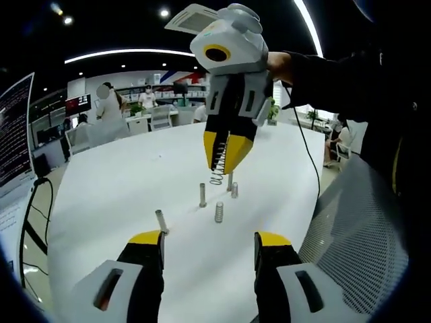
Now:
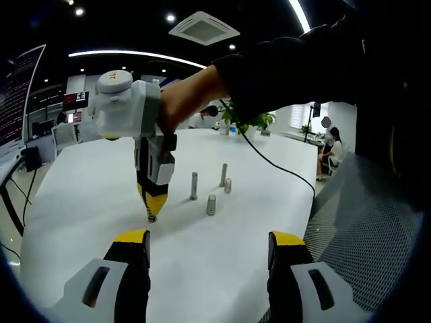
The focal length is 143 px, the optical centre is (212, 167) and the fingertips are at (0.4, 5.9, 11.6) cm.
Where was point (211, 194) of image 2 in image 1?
[218, 200]
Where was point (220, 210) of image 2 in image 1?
[227, 216]
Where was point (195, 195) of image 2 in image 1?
[204, 202]
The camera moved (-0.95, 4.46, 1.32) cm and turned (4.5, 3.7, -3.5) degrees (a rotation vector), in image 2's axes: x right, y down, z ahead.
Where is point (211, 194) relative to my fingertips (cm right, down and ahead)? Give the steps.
Same point in image 1: (218, 200)
Lens distortion: small
With the camera's turn undone = (218, 200) rotated by (-4.5, -3.7, 3.5) degrees = (206, 212)
Shift in y = 212 - 194 = 18 px
Pixels from centre = 212 - 167 = 45 px
Depth = (focal length * move down - pixels from centre * move ahead) / shift = (143 * 4.46 - 45 * 1.32) / 18 = (637.78 - 59.4) / 18 = 578.38 / 18 = 32.1 cm
Right of the camera = (x - centre x) * depth / focal length = (211 - 212) * 32.1 / 143 = -0.2 cm
Down from the camera = (y - centre y) * depth / focal length = (194 - 167) * 32.1 / 143 = 6.1 cm
Offset = (right, down, depth) - fingertips = (-0.2, 6.1, 32.1) - (0.4, 5.9, 11.6) = (-0.6, 0.2, 20.5) cm
Between the fingers? no
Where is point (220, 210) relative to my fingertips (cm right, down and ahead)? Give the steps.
Same point in image 1: (227, 216)
Lens distortion: too large to triangulate
Estimated depth ≈ 27.0 cm
Right of the camera ≈ 1.6 cm
Down from the camera ≈ 8.5 cm
Offset = (right, down, depth) - fingertips = (1.6, 8.5, 27.0) - (0.4, 5.9, 11.6) = (1.2, 2.6, 15.4) cm
Between the fingers? no
